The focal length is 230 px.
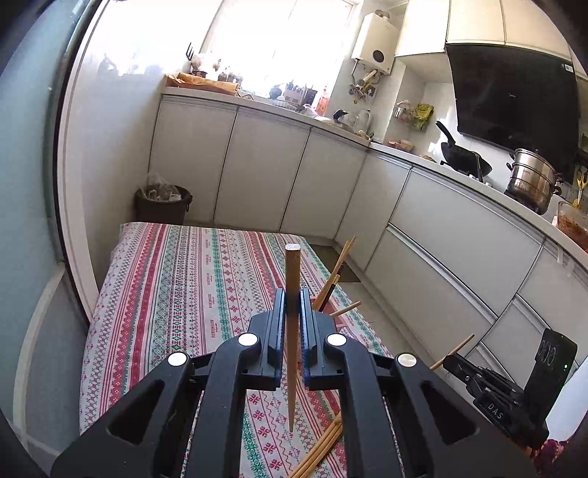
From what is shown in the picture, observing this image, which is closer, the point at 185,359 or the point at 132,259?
the point at 185,359

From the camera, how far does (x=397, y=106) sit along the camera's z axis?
4.447ft

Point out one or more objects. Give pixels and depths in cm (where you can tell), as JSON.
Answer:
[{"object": "pot", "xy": [532, 180]}, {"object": "striped tablecloth", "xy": [184, 286], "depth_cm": 43.4}, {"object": "pan", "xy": [463, 154], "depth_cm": 81.6}, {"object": "brown wooden chopstick", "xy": [292, 272], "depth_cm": 11.0}, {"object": "dark bin", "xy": [164, 204], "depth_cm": 80.8}]

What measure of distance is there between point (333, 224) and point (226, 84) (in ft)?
3.631

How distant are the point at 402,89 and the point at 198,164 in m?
1.549

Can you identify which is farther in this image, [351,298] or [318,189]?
[318,189]

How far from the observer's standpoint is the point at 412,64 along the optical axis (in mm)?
1142

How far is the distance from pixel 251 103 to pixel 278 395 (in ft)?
3.681

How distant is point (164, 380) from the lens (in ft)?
0.174

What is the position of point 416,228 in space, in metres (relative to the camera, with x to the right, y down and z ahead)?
(0.555, -0.054, 0.921)

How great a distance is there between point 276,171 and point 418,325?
1.035m

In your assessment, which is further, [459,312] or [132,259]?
[459,312]

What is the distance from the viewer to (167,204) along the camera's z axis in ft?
2.679

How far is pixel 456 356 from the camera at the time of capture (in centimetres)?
17.5

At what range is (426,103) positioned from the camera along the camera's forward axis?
133.8cm

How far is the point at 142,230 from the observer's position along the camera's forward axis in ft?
1.758

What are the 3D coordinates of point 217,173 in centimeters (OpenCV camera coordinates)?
(-38.9, -34.3, 107.7)

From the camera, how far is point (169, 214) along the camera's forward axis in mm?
847
